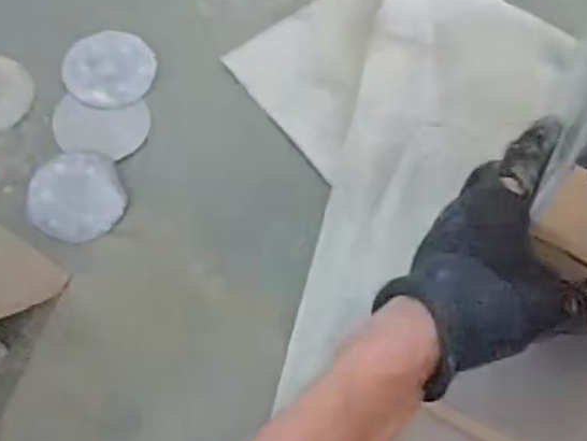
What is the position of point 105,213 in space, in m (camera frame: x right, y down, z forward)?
(-0.225, -0.007, 0.857)

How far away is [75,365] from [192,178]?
27.1 cm

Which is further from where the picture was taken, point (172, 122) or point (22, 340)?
point (172, 122)

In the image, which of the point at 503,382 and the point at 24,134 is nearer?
the point at 503,382

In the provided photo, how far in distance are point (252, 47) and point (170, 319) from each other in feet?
1.246

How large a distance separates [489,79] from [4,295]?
678 millimetres

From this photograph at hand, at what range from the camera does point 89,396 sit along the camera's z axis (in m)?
0.808

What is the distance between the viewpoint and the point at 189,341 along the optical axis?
896mm

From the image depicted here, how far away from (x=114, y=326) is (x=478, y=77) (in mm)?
583

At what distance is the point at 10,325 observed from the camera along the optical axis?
75.3cm

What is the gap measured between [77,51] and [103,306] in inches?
12.74

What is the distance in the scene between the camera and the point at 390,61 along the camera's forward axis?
37.30 inches

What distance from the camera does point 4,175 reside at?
33.97 inches

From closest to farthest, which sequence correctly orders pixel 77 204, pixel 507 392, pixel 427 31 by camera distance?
1. pixel 507 392
2. pixel 77 204
3. pixel 427 31

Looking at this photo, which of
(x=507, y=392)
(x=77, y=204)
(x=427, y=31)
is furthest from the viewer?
(x=427, y=31)

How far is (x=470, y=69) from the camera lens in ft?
3.219

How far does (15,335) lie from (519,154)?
0.580m

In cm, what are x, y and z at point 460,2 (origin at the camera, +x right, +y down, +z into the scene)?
(22.2, -28.7, 96.9)

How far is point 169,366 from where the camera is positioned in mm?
877

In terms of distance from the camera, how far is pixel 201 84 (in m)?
0.937

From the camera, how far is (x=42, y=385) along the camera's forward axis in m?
0.772

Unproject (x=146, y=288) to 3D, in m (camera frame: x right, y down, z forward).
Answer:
(-0.180, 0.085, 0.868)
